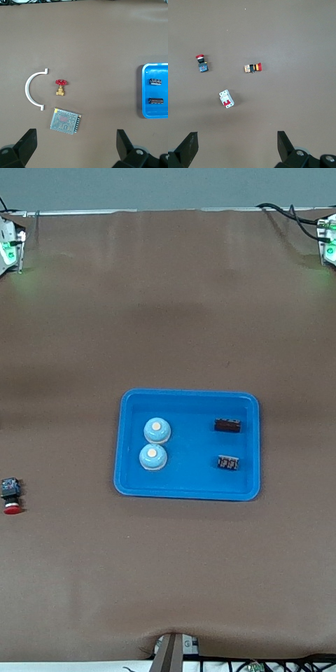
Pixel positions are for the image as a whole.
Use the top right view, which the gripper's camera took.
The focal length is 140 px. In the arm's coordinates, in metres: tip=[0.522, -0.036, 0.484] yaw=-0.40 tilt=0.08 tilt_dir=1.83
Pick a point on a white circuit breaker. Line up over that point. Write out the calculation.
White circuit breaker: at (226, 99)
Going straight down, the gripper lands at: (248, 91)
Gap right in the image: about -0.092 m
Gap up in the image: about -0.028 m
Image right, in the arm's axes = (cos(yaw), sin(yaw)) = (cos(-0.40), sin(-0.40)) = (0.921, -0.389)
Image up, in the arm's axes = (-sin(yaw), cos(yaw)) = (0.389, 0.921)
Move = gap right * image right + gap up * image up = -0.092 * (0.921, -0.389) + (-0.028) * (0.389, 0.921) = (-0.096, 0.010) m
Target = tip + move = (0.522, -0.036) + (-0.096, 0.010) = (0.426, -0.026) m
Length of the move = sqrt((-0.096)^2 + 0.010^2) = 0.097 m
Lined up to begin with (within 0.02 m)? 0.097 >= 0.02, so no
